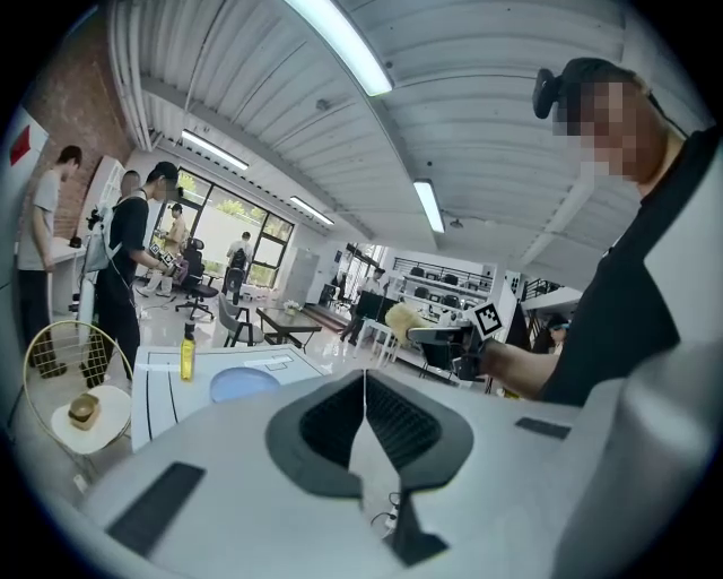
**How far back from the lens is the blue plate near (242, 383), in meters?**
0.501

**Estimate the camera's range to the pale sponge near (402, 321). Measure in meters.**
0.341

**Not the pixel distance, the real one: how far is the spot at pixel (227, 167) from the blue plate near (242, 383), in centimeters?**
460.2

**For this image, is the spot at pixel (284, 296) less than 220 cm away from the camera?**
no

